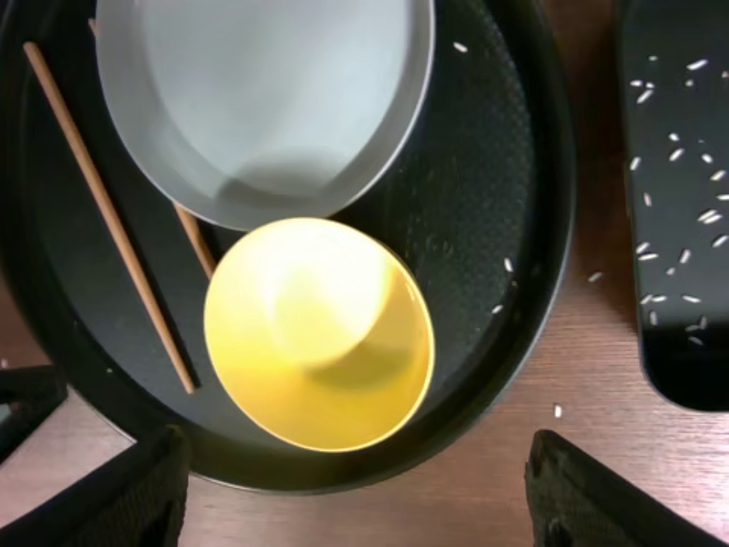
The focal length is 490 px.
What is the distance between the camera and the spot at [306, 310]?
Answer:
About 0.288 m.
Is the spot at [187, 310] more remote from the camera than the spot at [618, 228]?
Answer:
Yes.
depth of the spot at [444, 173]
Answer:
About 0.251 m.
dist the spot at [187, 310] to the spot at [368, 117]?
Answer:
About 0.168 m.
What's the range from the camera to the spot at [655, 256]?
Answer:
About 0.232 m.
